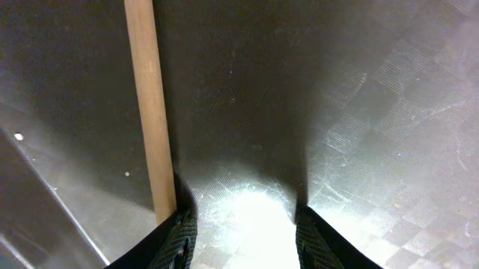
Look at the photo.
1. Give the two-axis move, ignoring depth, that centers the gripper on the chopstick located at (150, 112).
Left: 3 cm, then up: 4 cm.
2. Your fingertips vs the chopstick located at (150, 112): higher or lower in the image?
Lower.
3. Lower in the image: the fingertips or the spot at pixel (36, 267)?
The spot at pixel (36, 267).
